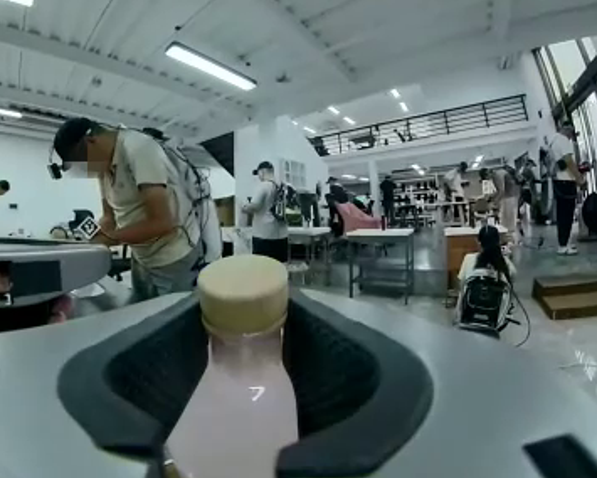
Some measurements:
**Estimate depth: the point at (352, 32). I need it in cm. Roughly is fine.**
206 centimetres

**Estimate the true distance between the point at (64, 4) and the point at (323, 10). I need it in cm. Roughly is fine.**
238 centimetres

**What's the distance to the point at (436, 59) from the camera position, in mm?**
2434 millimetres

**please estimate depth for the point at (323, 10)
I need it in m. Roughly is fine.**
1.69 metres

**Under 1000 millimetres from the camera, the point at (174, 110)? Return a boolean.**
false

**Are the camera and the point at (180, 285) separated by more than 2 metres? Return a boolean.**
false

